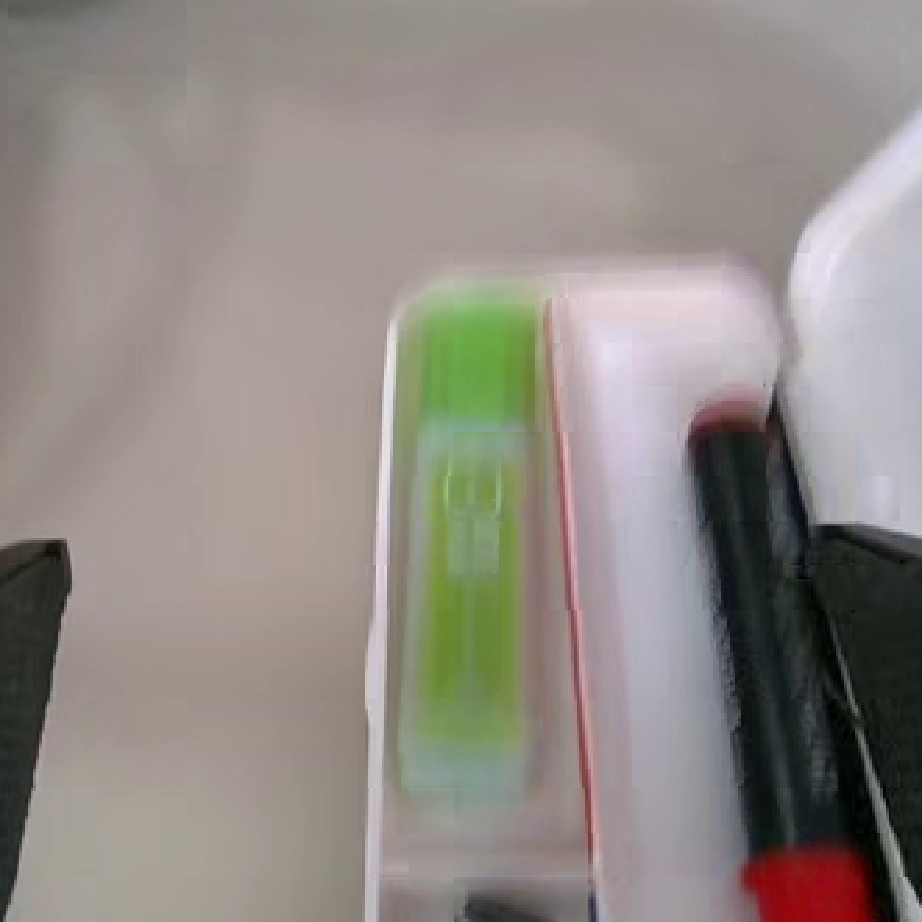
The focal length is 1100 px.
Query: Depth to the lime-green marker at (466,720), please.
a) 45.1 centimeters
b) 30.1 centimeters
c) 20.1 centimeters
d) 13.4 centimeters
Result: c) 20.1 centimeters
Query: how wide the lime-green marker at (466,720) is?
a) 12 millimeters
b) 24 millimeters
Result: b) 24 millimeters
